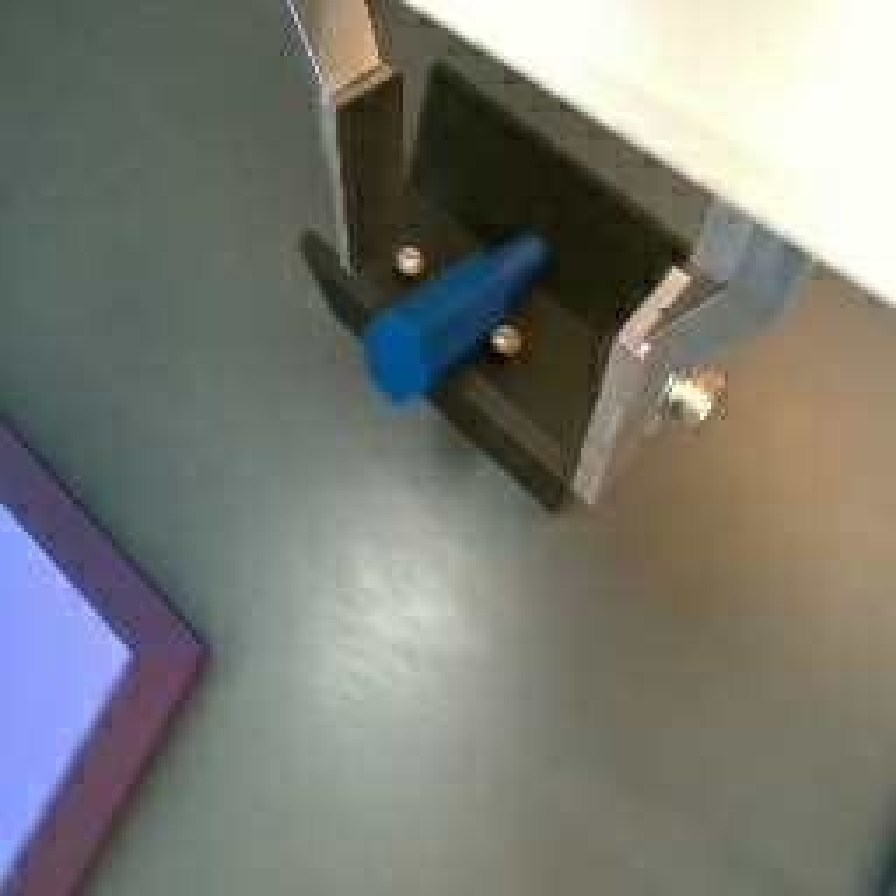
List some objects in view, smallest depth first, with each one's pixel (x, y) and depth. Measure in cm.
1. blue plastic peg: [414, 341]; 15.3 cm
2. purple framed tray: [96, 666]; 17.8 cm
3. black metal bracket: [481, 176]; 23.3 cm

